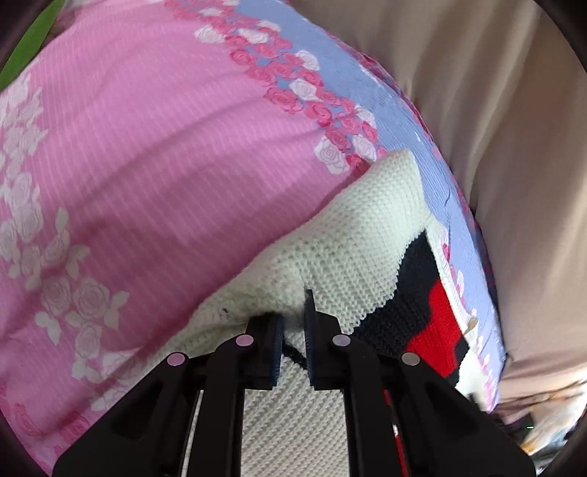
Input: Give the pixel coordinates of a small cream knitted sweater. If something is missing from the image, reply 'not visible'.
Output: (352,235)
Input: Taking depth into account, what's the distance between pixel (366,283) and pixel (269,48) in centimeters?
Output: Roughly 28.9 cm.
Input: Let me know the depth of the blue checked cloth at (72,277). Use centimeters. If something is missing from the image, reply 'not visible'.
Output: not visible
